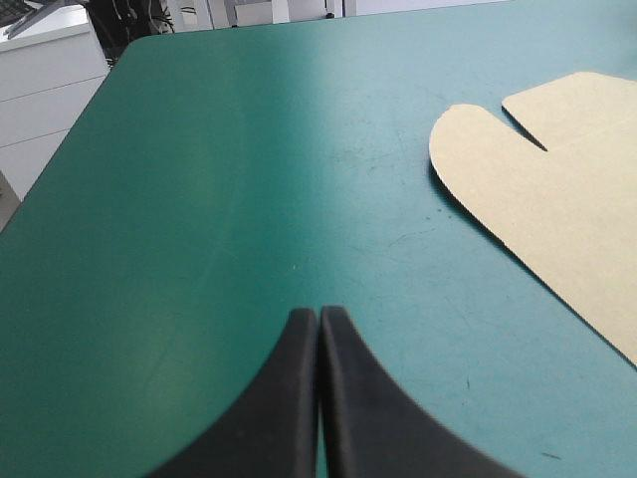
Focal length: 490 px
In this image, the depth of the spot at pixel x=57, y=62 is roughly 1.44 metres.
Seen from the camera, the spot at pixel x=345, y=21 lies at a depth of 0.71 metres.
The spot at pixel x=634, y=112 is at a depth of 0.47 metres.
Looking through the camera, the spot at pixel x=185, y=411 is about 0.29 metres away.
The distance between the camera and the spot at pixel x=36, y=439 comes out to 0.29 metres.
The real-world distance between the spot at pixel x=57, y=62 and the spot at pixel x=634, y=112 is approximately 1.47 metres.
